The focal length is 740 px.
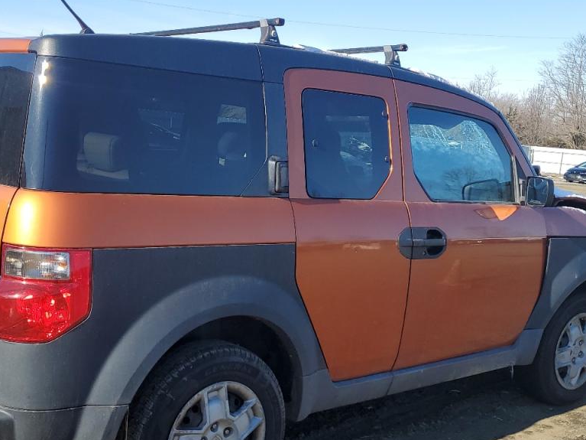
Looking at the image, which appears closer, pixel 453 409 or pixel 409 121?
pixel 409 121

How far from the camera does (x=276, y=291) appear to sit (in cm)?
323

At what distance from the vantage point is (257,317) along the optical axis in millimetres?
3180

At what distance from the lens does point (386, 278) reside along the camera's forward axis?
372 centimetres

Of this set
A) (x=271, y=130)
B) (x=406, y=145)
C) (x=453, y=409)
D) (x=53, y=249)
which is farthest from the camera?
(x=453, y=409)

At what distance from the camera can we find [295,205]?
3370 mm

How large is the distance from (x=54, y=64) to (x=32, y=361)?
43.8 inches

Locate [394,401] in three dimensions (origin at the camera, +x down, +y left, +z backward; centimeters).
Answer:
(121, -68, -494)

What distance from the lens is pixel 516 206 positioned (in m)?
4.57

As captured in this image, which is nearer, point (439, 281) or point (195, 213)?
point (195, 213)

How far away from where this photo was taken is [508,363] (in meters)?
4.63

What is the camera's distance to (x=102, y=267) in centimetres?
268

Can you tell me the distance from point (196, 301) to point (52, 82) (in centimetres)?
101

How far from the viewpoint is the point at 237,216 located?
10.3 feet

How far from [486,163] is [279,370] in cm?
189

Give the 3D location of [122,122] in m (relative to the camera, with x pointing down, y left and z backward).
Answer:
(-0.38, 0.67, -2.88)

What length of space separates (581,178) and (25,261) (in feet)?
149

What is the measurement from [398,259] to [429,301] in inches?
15.3

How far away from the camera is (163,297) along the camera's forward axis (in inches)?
113

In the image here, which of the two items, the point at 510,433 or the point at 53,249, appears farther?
the point at 510,433

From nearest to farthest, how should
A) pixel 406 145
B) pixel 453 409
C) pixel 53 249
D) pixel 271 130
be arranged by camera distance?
1. pixel 53 249
2. pixel 271 130
3. pixel 406 145
4. pixel 453 409

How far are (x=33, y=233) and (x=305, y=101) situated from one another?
148 centimetres

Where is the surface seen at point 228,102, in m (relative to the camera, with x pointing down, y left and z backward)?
(-0.51, 0.28, -3.23)
